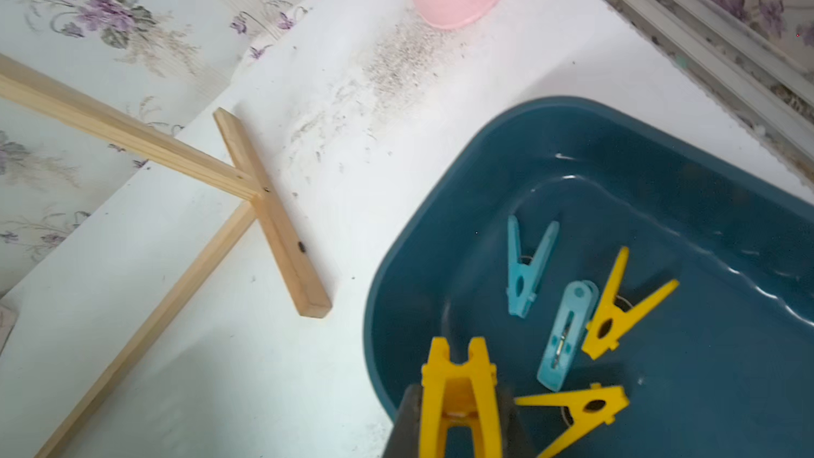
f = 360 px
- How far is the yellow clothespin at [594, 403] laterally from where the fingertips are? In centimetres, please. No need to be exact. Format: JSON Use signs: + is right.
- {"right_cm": 7}
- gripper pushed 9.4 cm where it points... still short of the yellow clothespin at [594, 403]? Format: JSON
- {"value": false}
